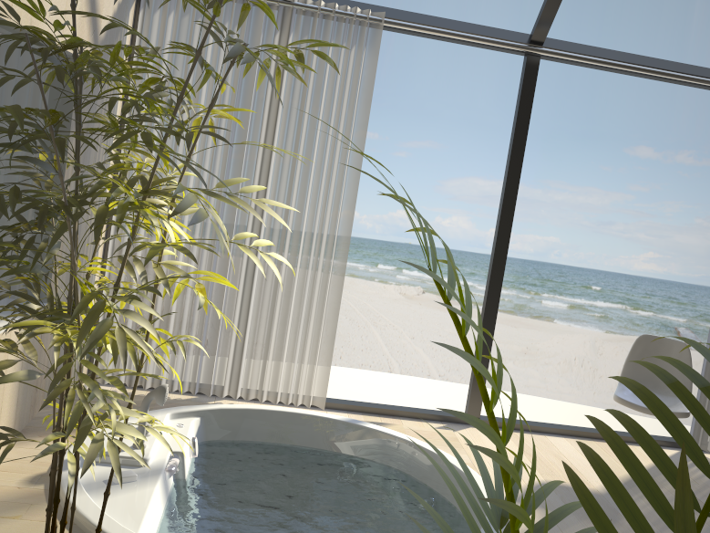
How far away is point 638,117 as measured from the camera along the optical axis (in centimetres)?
1416

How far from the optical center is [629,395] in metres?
4.04

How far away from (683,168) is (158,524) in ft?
43.7

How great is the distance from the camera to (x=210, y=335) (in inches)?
166

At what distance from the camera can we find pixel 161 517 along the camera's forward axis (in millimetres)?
2829

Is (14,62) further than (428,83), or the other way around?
(428,83)

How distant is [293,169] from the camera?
411cm

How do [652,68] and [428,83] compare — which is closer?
[652,68]

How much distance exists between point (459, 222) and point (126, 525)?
12563mm

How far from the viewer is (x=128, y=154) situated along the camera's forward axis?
1.80 metres

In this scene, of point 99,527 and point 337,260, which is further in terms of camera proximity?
point 337,260

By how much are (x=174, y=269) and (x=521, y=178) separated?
1331 cm

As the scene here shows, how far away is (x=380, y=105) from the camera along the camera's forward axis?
14393mm

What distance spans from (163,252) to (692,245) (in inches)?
548

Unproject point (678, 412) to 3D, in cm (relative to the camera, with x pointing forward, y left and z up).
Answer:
(384, -155, -70)

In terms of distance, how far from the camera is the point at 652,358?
4.25 metres

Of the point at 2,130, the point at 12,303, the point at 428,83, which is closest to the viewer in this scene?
the point at 2,130

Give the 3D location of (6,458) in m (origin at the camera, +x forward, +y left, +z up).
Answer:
(2.87, 1.20, -0.66)

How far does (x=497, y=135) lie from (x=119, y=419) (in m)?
13.4

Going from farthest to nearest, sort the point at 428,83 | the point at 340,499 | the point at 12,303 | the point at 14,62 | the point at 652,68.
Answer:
the point at 428,83, the point at 652,68, the point at 340,499, the point at 14,62, the point at 12,303

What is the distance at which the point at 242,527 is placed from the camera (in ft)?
9.33

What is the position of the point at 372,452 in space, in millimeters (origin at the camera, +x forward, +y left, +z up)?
(3671, -80, -835)

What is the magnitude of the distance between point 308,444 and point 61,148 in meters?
2.53
